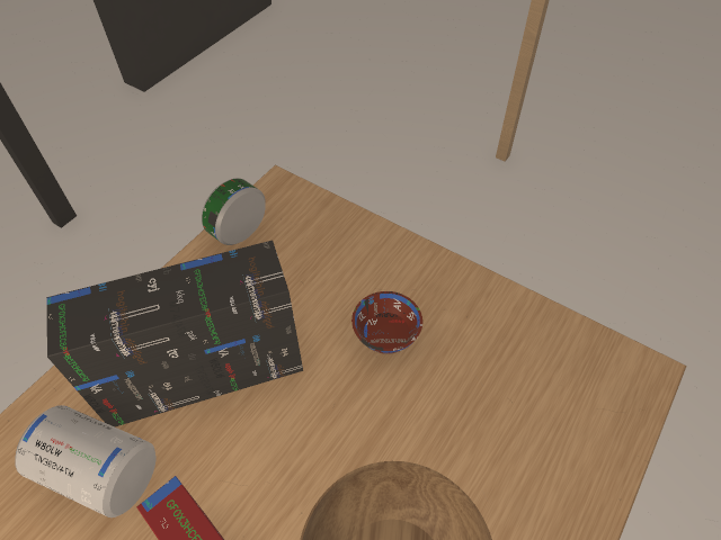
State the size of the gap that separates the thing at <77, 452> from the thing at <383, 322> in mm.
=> 241
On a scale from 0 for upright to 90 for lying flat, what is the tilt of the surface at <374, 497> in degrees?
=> 36
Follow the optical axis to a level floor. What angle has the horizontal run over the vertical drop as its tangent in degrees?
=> 37
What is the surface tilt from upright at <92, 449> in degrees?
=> 83
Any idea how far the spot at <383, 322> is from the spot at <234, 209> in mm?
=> 234
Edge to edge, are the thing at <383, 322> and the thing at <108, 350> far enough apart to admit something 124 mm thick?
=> No.
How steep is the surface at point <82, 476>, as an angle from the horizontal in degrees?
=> 32
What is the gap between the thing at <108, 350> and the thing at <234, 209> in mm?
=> 130
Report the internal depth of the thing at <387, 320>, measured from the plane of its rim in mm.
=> 26
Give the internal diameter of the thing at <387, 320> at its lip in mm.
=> 76
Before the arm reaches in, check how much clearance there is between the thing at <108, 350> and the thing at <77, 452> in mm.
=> 5
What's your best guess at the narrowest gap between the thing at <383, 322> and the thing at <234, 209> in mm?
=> 195
